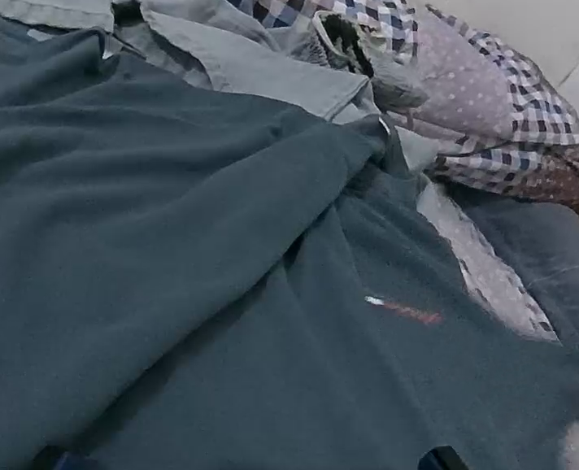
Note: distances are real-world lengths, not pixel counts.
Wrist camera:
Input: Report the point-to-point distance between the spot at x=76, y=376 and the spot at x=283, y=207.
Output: 6.4 inches
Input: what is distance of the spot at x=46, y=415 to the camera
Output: 4.7 inches
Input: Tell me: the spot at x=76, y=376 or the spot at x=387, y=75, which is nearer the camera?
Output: The spot at x=76, y=376
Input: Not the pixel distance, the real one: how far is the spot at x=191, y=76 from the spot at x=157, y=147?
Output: 6.6 inches
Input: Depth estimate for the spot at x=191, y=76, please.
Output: 16.3 inches
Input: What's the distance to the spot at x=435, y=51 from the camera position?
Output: 30.9 inches
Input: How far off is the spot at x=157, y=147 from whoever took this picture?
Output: 10.7 inches
